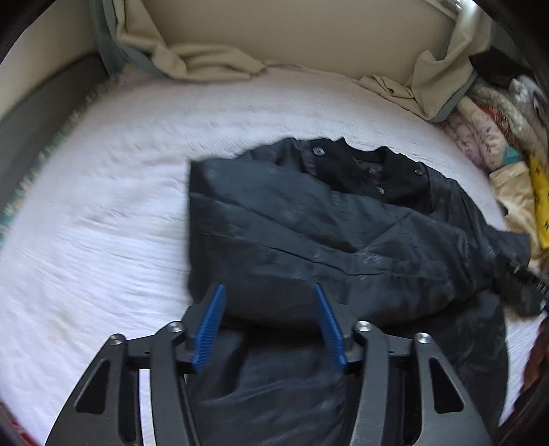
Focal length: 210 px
Q: How far from the camera would you say the point at (315, 319) is?
A: 0.09 meters
B: 0.17 meters
C: 0.63 meters
D: 0.32 meters
A: B: 0.17 meters
Q: Find the depth of the point at (307, 133).
A: 0.24 meters
B: 0.37 meters
A: B: 0.37 meters
Q: what is distance of the point at (178, 181) to the camera
A: 0.13 meters
B: 0.30 meters
C: 0.19 meters
D: 0.45 meters
A: B: 0.30 meters
